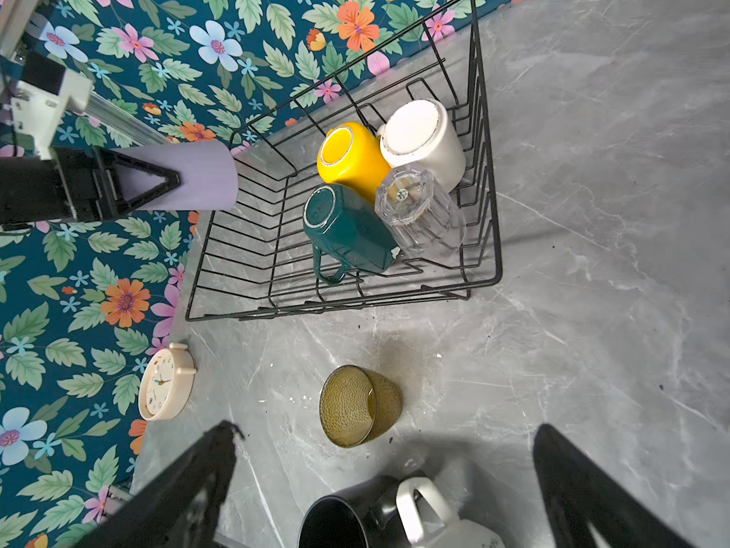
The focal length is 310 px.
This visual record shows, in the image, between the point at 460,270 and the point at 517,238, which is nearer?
the point at 517,238

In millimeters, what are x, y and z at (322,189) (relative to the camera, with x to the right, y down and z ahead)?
(-45, -88, 340)

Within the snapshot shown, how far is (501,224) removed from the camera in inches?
14.07

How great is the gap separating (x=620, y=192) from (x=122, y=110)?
98.5 centimetres

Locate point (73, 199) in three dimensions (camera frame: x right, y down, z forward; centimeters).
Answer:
(-26.9, -6.5, 29.7)

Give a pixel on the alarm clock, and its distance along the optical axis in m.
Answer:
[166, 382], 0.621 m

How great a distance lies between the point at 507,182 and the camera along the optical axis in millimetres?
367

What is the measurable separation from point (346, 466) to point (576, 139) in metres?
0.453

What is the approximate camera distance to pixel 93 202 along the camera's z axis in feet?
1.016

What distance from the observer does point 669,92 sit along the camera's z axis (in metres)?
0.294

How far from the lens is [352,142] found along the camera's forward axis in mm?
355

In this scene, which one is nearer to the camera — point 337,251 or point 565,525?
point 565,525

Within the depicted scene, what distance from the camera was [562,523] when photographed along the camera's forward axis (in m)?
0.080

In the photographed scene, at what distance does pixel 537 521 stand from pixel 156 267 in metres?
0.891

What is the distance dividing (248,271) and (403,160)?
0.414 m

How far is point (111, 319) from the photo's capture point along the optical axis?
2.359 feet

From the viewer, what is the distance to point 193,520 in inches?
3.25
